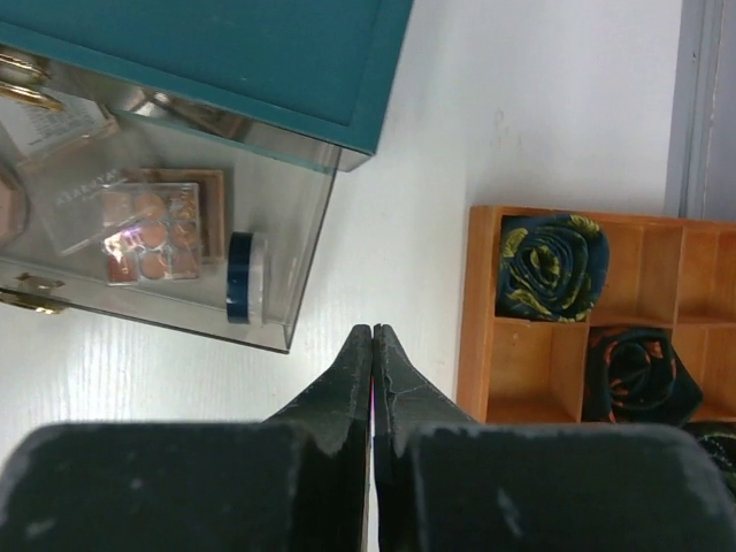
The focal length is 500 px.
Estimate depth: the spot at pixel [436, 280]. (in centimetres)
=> about 41 centimetres
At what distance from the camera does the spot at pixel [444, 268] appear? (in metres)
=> about 0.41 metres
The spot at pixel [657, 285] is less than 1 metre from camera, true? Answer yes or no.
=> yes
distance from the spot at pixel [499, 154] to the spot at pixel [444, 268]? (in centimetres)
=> about 11 centimetres
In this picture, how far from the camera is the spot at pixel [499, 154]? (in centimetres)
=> about 41 centimetres
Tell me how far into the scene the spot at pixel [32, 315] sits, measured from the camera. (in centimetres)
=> about 35 centimetres
